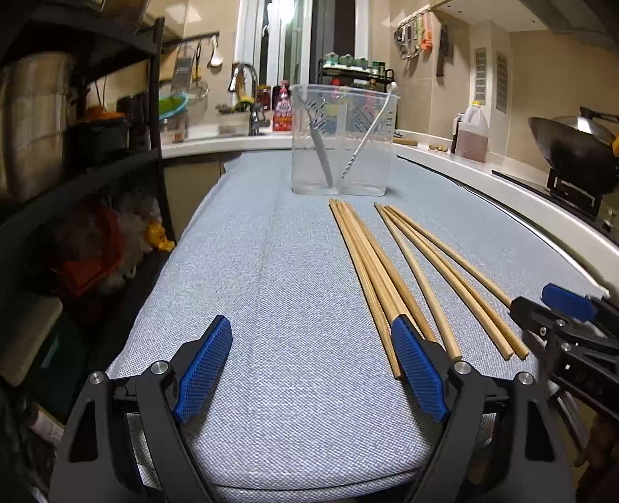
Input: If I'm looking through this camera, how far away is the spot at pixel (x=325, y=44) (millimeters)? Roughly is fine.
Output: 1047
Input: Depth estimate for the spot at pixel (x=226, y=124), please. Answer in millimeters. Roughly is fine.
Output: 1147
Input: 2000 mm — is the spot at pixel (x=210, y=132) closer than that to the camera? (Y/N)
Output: Y.
